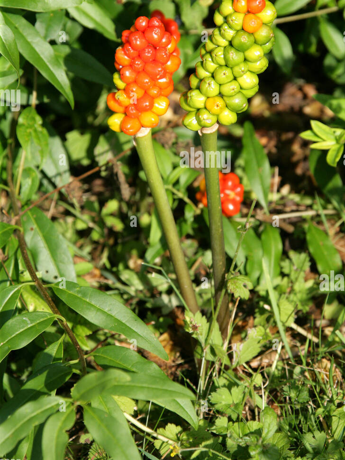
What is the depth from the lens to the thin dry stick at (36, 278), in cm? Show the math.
Opposite edges: (7, 156), (85, 374)
Actual size across the view ≈ 9.2 cm
Apparent size = √((85 - 7)² + (374 - 156)²) = 232 px
Focal length ≈ 1720 px
Depth = focal length · actual size / apparent size = 1720 · 9.2 / 232 = 68.2 cm
